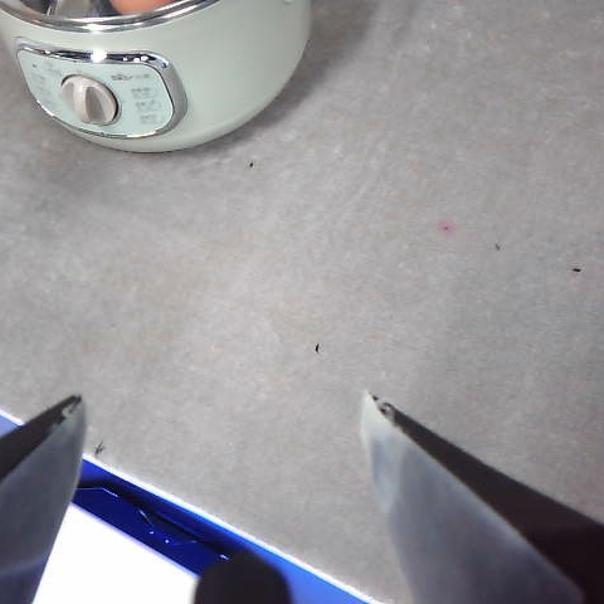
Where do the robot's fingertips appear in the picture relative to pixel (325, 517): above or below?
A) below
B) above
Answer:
B
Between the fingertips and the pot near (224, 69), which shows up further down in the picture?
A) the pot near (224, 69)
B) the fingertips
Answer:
B
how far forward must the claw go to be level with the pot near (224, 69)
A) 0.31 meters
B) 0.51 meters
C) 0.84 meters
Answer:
A
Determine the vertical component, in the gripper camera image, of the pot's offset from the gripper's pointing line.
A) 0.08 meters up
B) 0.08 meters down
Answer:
A
